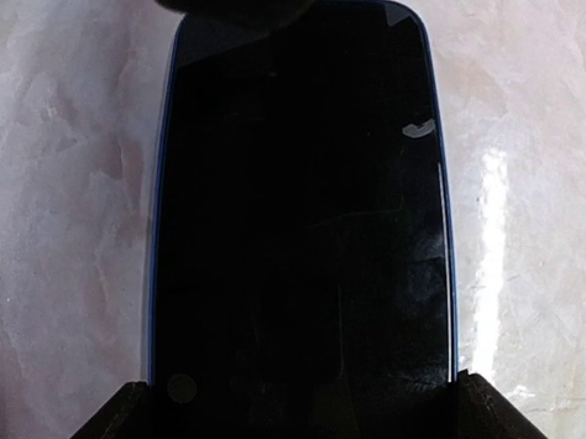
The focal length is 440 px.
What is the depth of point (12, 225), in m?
0.113
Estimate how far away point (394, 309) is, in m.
0.098
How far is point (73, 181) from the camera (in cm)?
11.6
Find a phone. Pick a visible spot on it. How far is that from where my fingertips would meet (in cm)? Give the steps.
Where the fingertips would meet: at (301, 405), depth: about 9.4 cm
Phone: at (303, 339), depth: about 9.6 cm
Ahead = object depth - fingertip depth = 9.6 - 9.4 = 0.2 cm
Right of the fingertips: about 0.0 cm
Down from the fingertips: about -1.6 cm
Distance = sqrt(ahead^2 + right^2 + down^2) = sqrt(0.2^2 + 0.0^2 + (-1.6)^2) = 1.6 cm
